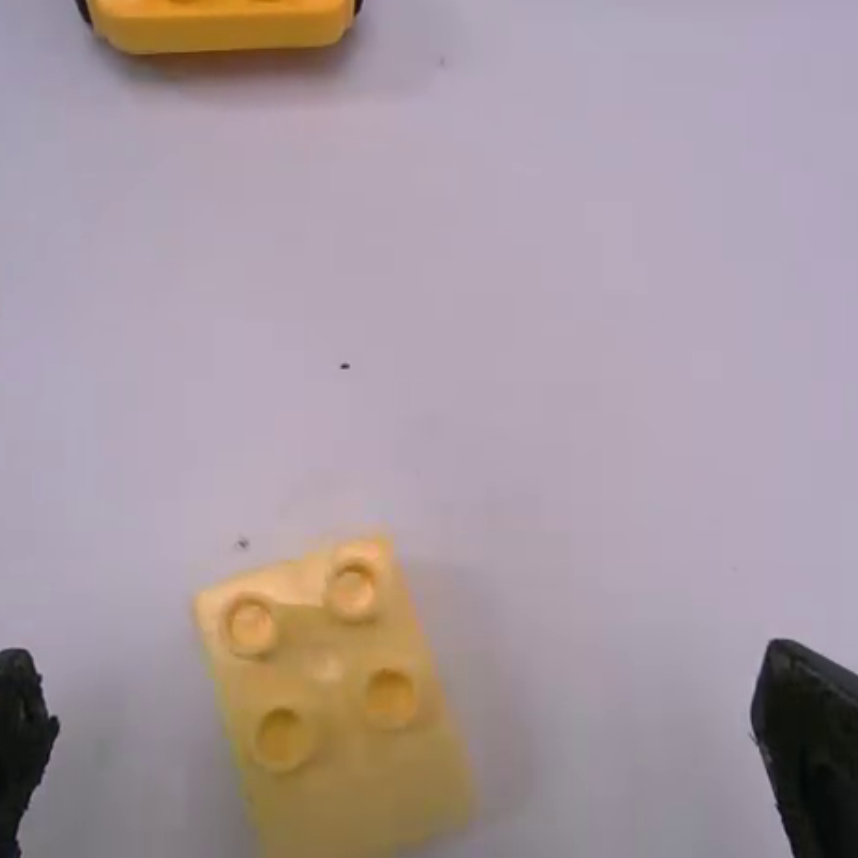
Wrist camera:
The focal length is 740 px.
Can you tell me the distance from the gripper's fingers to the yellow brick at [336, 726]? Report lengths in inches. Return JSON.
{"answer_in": 0.7}

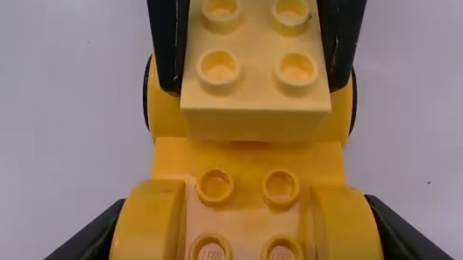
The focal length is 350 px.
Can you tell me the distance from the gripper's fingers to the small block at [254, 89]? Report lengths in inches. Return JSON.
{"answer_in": 1.6}

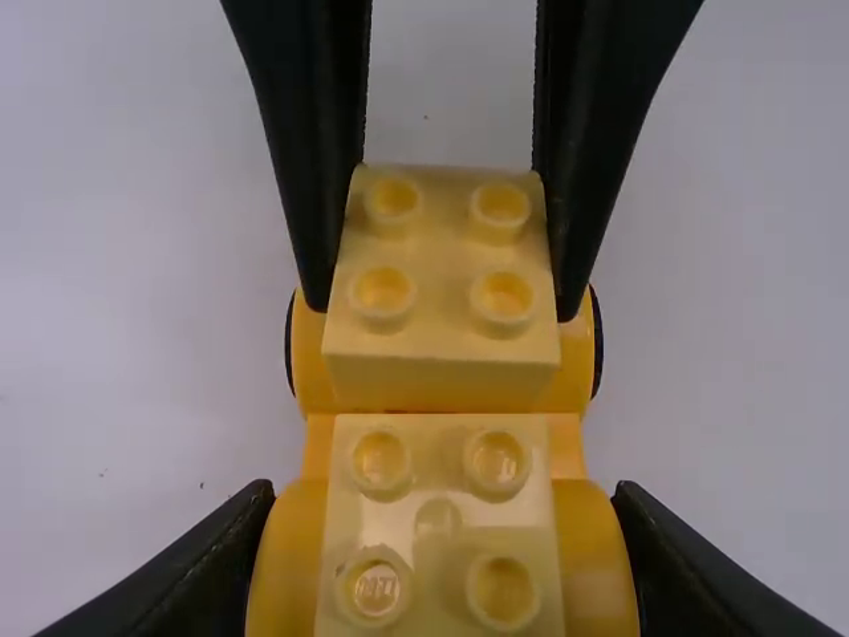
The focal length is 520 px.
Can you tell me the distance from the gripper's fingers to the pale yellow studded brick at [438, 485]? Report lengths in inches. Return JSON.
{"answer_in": 0.9}

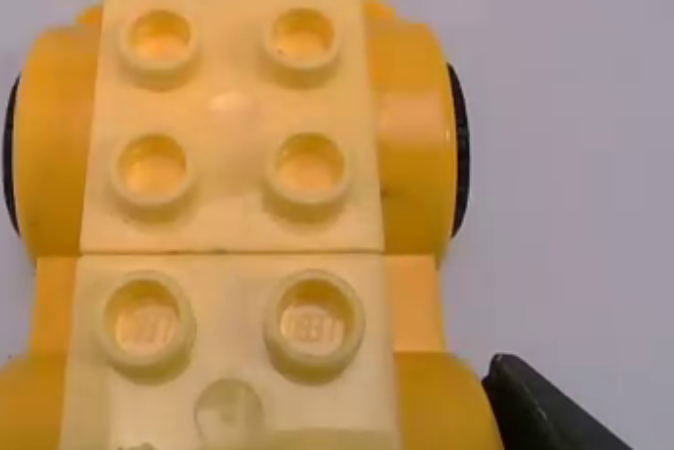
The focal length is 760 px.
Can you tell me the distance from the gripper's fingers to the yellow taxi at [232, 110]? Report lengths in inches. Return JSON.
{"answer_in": 1.5}

